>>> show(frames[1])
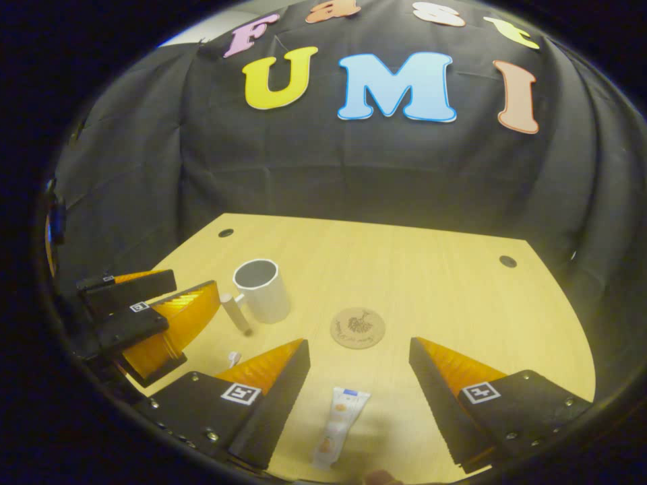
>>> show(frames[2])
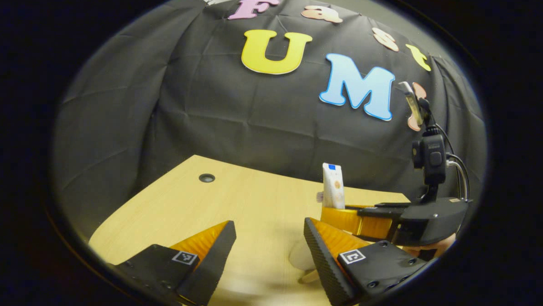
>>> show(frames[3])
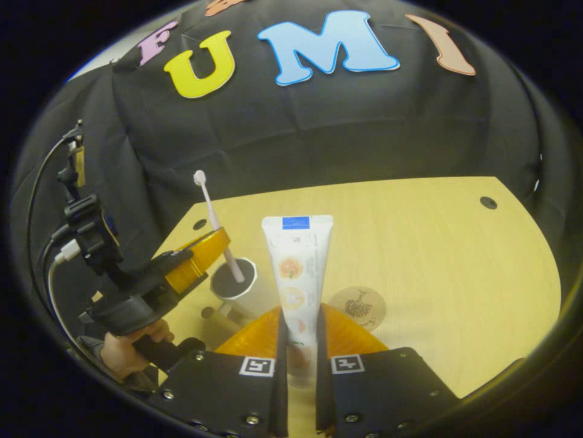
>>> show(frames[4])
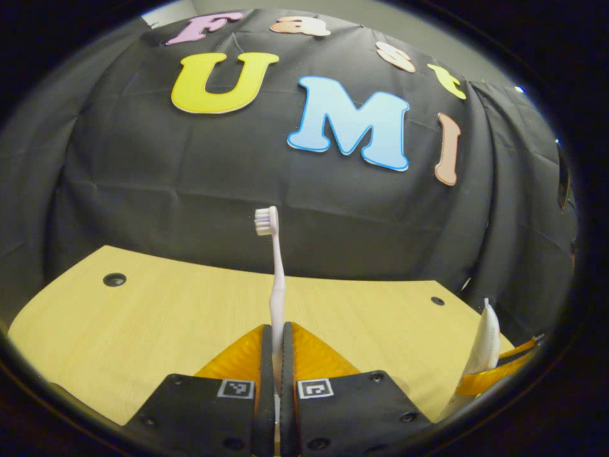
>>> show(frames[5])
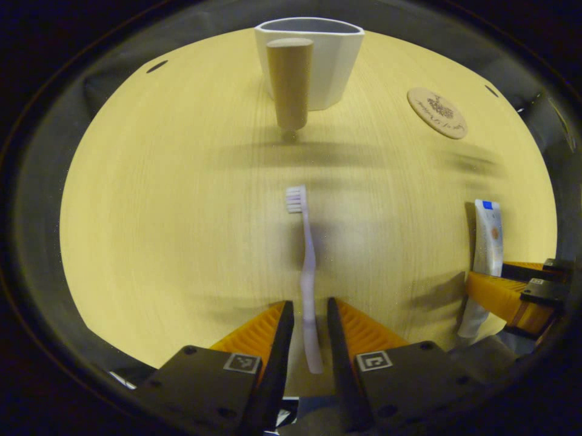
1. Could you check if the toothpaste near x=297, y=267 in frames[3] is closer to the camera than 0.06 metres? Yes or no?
No.
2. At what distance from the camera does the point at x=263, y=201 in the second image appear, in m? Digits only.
0.444
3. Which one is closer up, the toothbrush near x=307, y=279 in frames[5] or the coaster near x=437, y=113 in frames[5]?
toothbrush
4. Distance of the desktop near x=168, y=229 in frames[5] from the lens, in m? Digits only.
0.155
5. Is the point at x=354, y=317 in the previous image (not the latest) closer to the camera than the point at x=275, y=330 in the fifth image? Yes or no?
No.
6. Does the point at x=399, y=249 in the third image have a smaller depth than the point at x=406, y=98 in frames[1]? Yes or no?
Yes.
